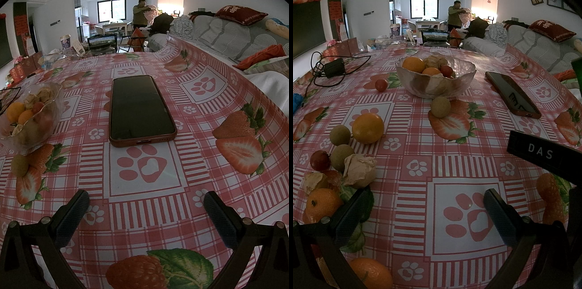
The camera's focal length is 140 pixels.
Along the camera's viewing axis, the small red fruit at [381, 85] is 0.198 m out.
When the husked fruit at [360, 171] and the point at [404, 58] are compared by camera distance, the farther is the point at [404, 58].
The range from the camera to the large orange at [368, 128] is 0.119 m.
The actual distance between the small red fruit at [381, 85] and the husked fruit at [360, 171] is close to 0.162 m.
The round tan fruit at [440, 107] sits 0.157 m from the camera.
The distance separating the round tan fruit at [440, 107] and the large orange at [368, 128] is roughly 0.085 m.
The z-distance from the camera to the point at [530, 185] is 0.119 m.
